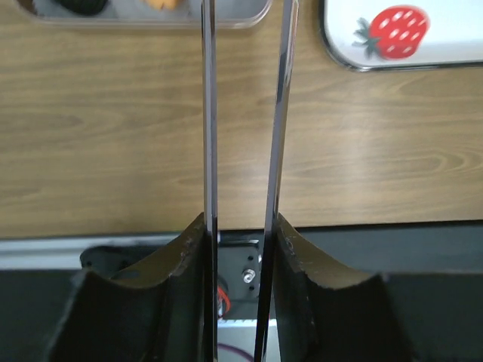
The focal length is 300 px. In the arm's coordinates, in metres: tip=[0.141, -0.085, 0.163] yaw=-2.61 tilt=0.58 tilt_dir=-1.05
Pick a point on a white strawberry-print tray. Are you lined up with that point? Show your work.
White strawberry-print tray: at (371, 34)
Spot straight below the gripper: (241, 155)
Error right in the picture ~ 0.116 m
Error up in the picture ~ 0.109 m
Picture right, in the arm's axes = (cos(yaw), sin(yaw)) = (cos(-2.61), sin(-2.61)) = (-0.862, -0.507)
Picture up, in the arm's axes = (-sin(yaw), cos(yaw)) = (0.507, -0.862)
Move = error right * picture right + error up * picture up = 0.116 * (-0.862, -0.507) + 0.109 * (0.507, -0.862) = (-0.045, -0.153) m
New position = tip + move = (0.141, -0.085) + (-0.045, -0.153) = (0.096, -0.238) m
Length of the move = sqrt((-0.045)**2 + (-0.153)**2) = 0.159 m
Lined up (within 0.02 m)? 0.159 >= 0.02, so no
